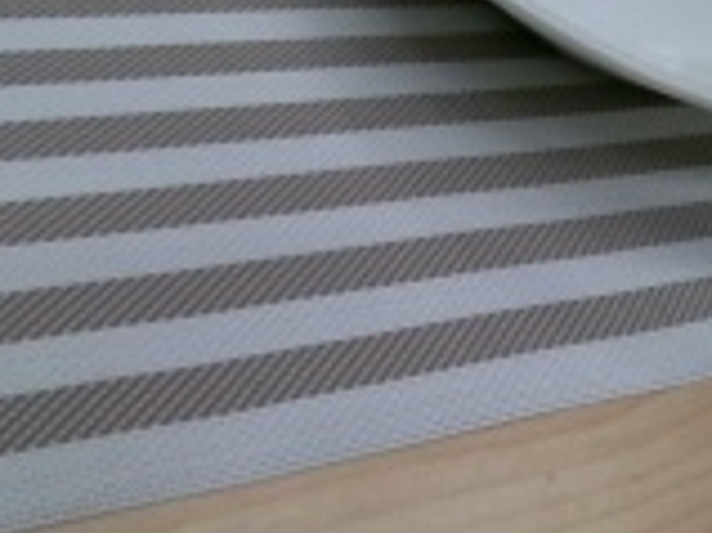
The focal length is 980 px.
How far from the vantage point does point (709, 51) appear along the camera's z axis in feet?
0.987

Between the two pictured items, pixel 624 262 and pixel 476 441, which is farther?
pixel 624 262

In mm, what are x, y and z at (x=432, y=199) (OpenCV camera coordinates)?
(17, -15, 233)

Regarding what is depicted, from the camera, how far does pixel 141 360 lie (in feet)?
0.592

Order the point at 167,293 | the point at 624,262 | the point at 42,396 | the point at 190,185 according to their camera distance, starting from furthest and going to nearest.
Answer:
the point at 624,262 → the point at 190,185 → the point at 167,293 → the point at 42,396

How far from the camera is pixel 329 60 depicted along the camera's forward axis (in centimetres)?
25.4

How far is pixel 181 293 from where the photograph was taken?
0.633 feet

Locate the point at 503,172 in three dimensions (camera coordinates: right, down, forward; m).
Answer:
(0.036, -0.022, 0.247)

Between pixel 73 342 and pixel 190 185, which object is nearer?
pixel 73 342

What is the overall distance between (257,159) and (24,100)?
0.174 ft

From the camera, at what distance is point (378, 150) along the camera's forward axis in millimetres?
238

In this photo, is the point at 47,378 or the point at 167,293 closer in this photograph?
the point at 47,378

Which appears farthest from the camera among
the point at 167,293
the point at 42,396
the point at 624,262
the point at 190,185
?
the point at 624,262

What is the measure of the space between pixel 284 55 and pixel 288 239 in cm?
6.1

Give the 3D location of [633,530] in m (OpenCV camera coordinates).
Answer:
(0.054, 0.052, 0.191)

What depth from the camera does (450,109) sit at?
0.256m

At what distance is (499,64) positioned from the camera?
27.5 cm

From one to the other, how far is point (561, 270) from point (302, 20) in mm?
95

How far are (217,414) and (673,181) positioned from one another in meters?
0.148

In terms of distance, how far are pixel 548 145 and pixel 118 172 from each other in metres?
0.112

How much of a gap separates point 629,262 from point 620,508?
6.8cm

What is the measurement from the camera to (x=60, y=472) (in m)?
0.161

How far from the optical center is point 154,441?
170 mm
